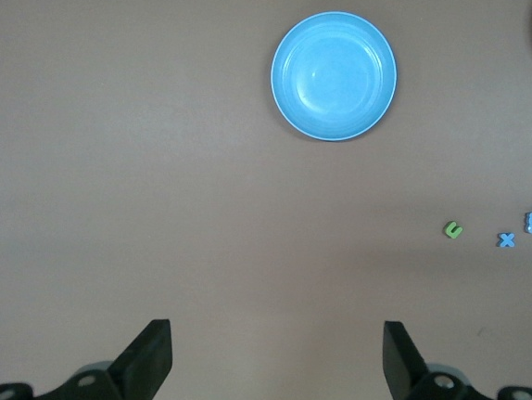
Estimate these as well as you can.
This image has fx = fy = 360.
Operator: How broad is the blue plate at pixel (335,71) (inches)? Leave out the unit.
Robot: 7.8
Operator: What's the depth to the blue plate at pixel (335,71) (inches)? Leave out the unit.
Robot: 23.1
